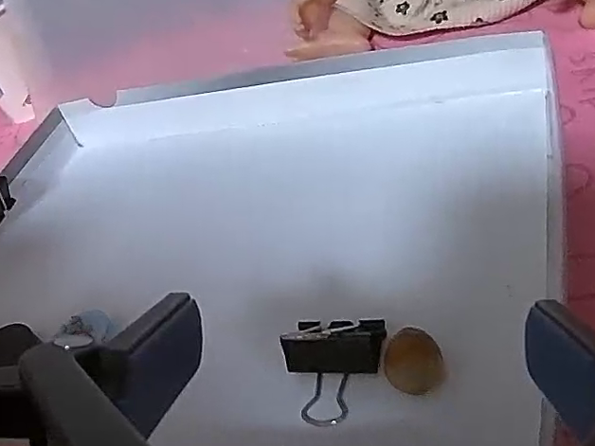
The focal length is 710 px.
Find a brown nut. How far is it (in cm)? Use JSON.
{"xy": [413, 361], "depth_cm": 22.1}
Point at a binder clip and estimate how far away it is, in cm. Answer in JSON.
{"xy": [332, 350], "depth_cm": 23.5}
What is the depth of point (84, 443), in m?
0.066
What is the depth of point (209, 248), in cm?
31.3
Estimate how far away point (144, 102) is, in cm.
40.3
